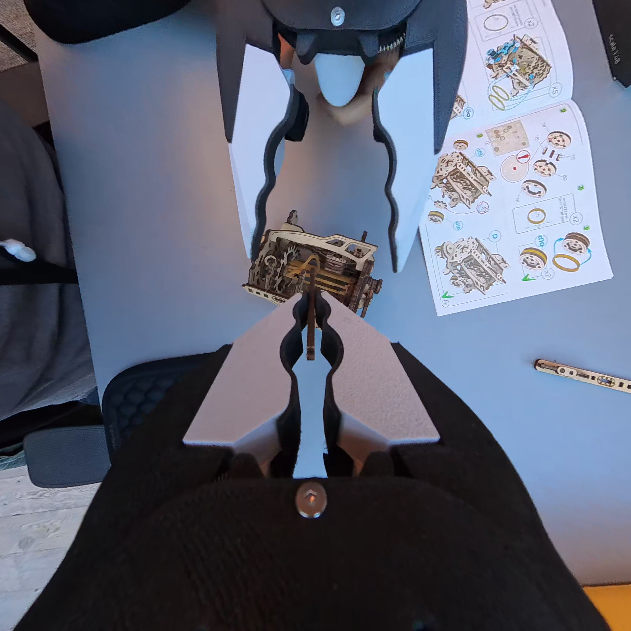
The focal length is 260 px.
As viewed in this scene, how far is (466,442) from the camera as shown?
0.064 metres

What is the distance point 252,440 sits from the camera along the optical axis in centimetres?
6.5

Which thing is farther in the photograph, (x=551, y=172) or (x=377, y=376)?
(x=551, y=172)

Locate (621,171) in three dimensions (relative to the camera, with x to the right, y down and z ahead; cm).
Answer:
(25.0, -11.8, 21.7)

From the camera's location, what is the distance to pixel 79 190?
0.275 meters

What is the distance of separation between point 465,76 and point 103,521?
341 mm

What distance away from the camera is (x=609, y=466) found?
0.736 feet

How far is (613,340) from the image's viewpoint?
22.1 cm

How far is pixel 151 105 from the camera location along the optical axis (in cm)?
26.3

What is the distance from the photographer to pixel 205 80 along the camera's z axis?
0.256 m

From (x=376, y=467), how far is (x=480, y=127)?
0.947ft

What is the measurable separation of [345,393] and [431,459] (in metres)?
0.026

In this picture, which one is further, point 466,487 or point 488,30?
point 488,30

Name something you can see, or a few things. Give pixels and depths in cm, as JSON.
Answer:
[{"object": "instruction sheet", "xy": [512, 204], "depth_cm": 22.5}]

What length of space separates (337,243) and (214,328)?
0.153 meters

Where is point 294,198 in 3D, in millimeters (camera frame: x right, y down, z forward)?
(-20, -111, 250)

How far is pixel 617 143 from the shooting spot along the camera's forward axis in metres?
0.216

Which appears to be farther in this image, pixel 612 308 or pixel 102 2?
pixel 102 2
